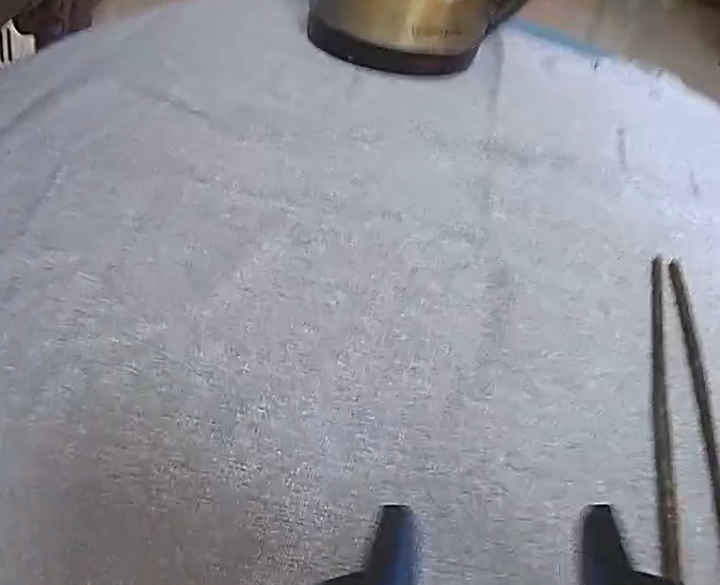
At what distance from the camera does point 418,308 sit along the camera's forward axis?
32.9cm

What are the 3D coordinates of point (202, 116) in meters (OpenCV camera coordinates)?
(-0.111, -0.120, 0.431)

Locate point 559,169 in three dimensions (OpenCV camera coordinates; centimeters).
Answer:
(14.3, -9.2, 45.8)

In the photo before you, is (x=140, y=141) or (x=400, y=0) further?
(x=400, y=0)

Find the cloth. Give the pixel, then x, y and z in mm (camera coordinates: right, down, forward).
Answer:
[171,320], at (-89, 11, 300)

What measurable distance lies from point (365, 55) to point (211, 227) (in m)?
0.242

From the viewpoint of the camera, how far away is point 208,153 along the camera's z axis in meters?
0.401

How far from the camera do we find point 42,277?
307 millimetres

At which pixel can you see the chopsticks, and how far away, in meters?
[710,435], 0.297 meters

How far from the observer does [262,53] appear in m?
0.514

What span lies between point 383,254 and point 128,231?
14.0cm

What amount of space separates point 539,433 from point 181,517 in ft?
0.524

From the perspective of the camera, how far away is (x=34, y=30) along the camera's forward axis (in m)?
0.660

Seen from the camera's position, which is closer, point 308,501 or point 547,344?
point 308,501

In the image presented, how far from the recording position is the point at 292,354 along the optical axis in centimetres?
29.6

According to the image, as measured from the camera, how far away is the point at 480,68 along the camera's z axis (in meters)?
0.567

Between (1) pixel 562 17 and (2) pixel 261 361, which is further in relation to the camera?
(1) pixel 562 17

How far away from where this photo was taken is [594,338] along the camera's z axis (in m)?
0.336

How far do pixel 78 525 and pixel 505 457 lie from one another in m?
0.180
